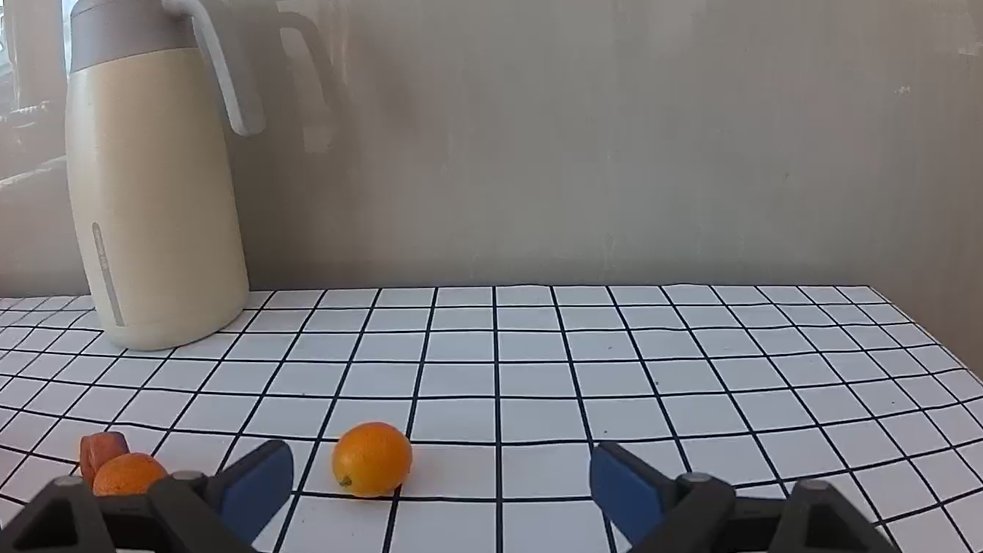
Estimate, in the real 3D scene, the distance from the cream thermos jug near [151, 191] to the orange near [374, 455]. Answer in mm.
Roughly 243 millimeters
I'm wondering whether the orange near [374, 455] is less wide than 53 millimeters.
Yes
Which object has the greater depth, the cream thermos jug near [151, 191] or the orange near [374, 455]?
The cream thermos jug
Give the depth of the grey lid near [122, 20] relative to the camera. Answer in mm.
Roughly 278 millimeters
